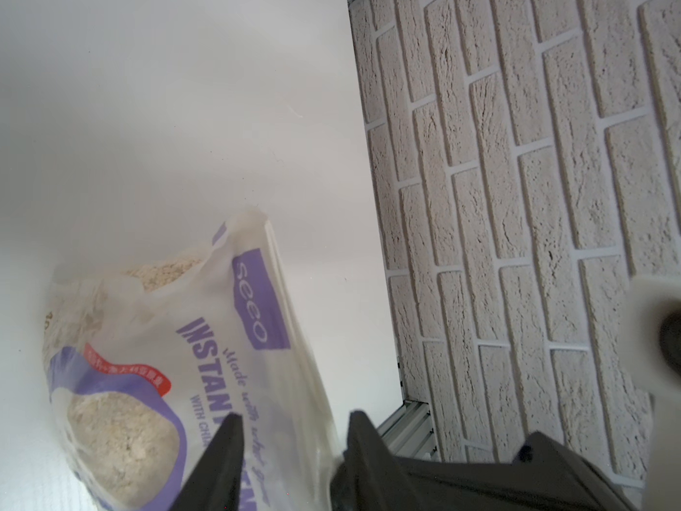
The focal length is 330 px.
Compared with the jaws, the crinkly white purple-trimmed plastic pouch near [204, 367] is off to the left.
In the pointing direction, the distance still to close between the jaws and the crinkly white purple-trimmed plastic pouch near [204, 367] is 3.1 cm.
